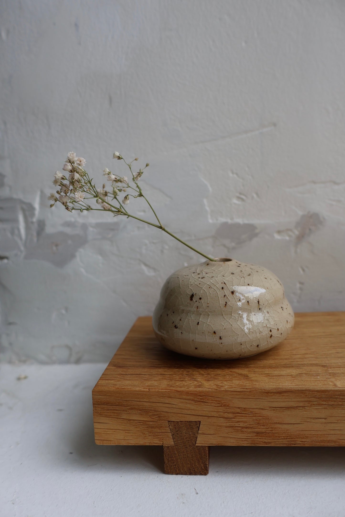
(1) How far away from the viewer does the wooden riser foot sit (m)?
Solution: Approx. 0.293 m.
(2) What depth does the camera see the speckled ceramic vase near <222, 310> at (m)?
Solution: Approx. 0.304 m.
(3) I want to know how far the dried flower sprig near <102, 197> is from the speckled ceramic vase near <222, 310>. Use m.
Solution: Approx. 0.104 m.
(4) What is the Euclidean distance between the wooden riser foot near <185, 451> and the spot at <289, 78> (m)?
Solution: Approx. 0.300 m.
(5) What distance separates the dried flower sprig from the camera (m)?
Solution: Approx. 0.311 m.
